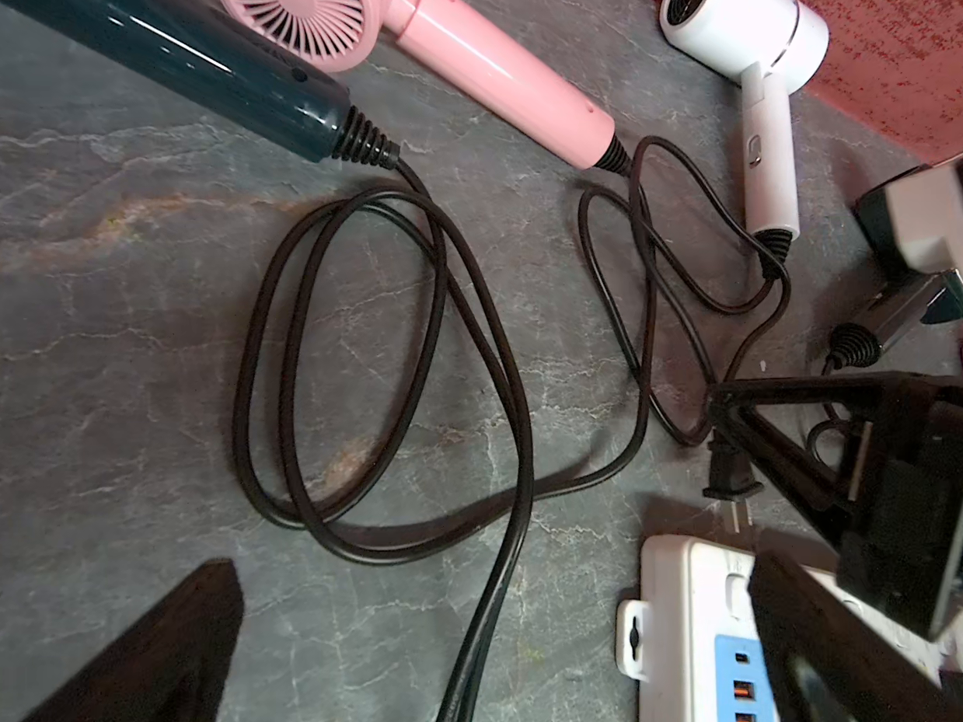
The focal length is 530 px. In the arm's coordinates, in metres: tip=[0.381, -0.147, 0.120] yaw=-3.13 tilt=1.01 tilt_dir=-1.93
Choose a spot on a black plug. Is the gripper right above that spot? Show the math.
Black plug: pixel (731, 471)
Where the gripper would land: (336, 566)
Gap right in the picture ≈ 0.188 m
Gap up in the picture ≈ 0.039 m
Picture right, in the arm's axes = (cos(yaw), sin(yaw)) = (cos(-3.13), sin(-3.13)) = (-1.000, -0.012)
Picture up, in the arm's axes = (-sin(yaw), cos(yaw)) = (0.012, -1.000)
Move = gap right × picture right + gap up × picture up = 0.188 × (-1.000, -0.012) + 0.039 × (0.012, -1.000) = (-0.188, -0.041) m
Target = tip + move = (0.381, -0.147) + (-0.188, -0.041) = (0.193, -0.188) m
Distance to move = √((-0.188)² + (-0.041)²) = 0.192 m
Lined up (within 0.02 m)? 0.192 ≥ 0.02, so no
